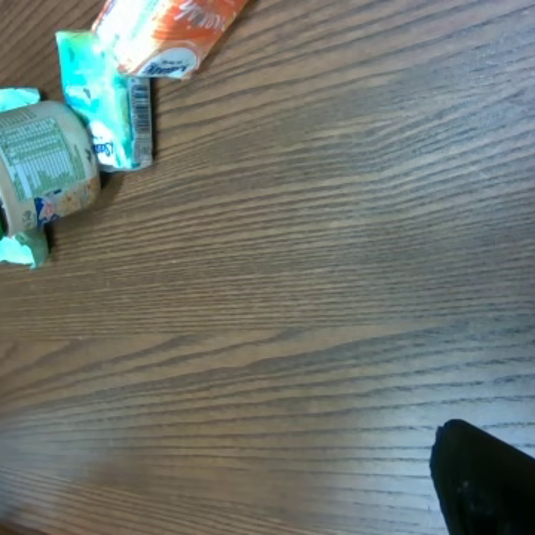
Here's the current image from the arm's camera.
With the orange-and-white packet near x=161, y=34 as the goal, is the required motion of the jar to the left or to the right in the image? Right.
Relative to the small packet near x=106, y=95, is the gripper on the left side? No.
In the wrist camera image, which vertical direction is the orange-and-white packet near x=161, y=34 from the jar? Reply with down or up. Up.
